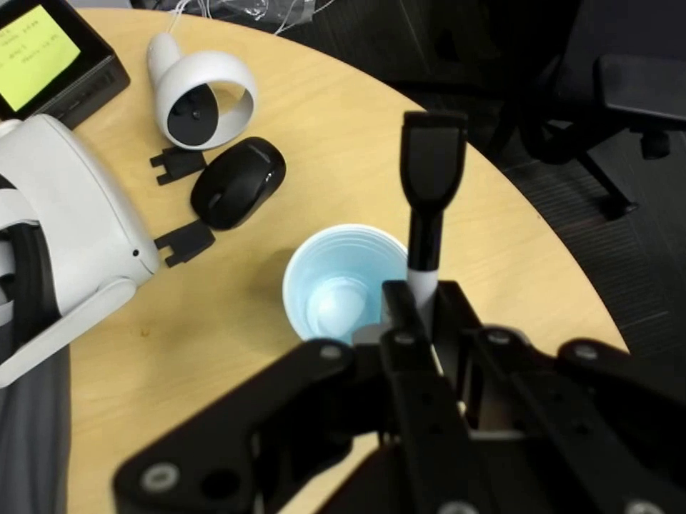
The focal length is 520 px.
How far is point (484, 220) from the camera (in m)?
0.499
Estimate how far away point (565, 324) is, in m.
0.476
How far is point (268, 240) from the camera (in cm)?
48.6
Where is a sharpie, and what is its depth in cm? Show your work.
Position in the image: (427, 228)
Edges: (422, 309), (435, 113)
Size in pixels = √((435 − 422)² + (309 − 113)²) = 196 px
Real size ≈ 6.1 cm
Distance = focal length × real size ÷ size in pixels = 520 × 6.1 ÷ 196 = 16.2 cm
